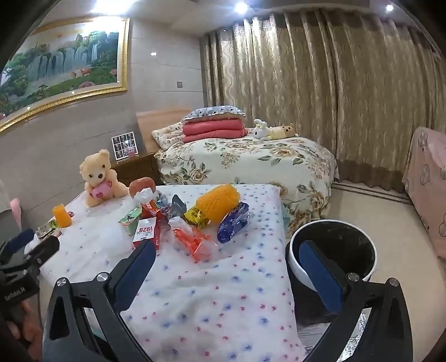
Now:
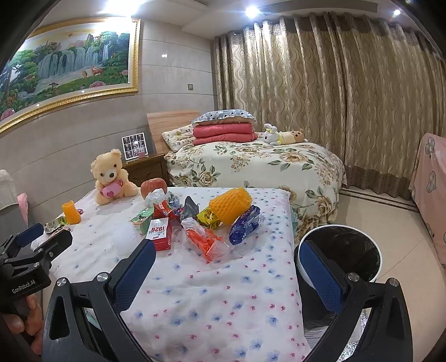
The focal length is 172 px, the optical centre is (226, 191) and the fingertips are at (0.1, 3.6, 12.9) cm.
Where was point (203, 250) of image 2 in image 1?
[191, 249]
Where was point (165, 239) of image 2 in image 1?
[153, 239]
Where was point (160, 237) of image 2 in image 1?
[147, 237]
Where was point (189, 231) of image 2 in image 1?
[176, 231]
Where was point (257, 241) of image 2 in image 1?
[246, 239]
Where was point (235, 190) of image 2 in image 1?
[222, 187]
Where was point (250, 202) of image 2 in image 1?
[238, 199]
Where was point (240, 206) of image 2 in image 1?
[228, 203]
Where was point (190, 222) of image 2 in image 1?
[178, 221]
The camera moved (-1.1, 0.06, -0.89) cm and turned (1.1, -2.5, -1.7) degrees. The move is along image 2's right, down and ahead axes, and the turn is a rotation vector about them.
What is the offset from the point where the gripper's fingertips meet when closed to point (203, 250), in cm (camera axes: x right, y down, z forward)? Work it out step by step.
Match in image 1: (191, 249)
Lens distortion: small
With the camera's turn undone = (191, 249) rotated by (-1.1, 2.5, 1.7) degrees = (197, 251)
Shift in x = 197 - 203 = -6 px, too small to triangulate
Estimated depth ≈ 28.3 cm
Right of the camera ≈ -4.0 cm
Down from the camera ≈ 10.2 cm
Offset = (right, down, depth) - fingertips = (-4.0, 10.2, 28.3) - (0.1, 3.6, 12.9) = (-4.1, 6.6, 15.4) cm
If I closed now, would that point be between the fingertips? no
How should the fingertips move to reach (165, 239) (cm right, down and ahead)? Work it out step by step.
Match in image 1: (153, 239)
Lens distortion: small
With the camera's turn undone = (153, 239) rotated by (-1.1, 2.5, 1.7) degrees = (160, 240)
Shift in x = 160 - 165 = -5 px, too small to triangulate
Estimated depth ≈ 31.5 cm
Right of the camera ≈ -12.2 cm
Down from the camera ≈ 9.5 cm
Offset = (right, down, depth) - fingertips = (-12.2, 9.5, 31.5) - (0.1, 3.6, 12.9) = (-12.3, 5.9, 18.6) cm
If I closed now, would that point be between the fingertips? no
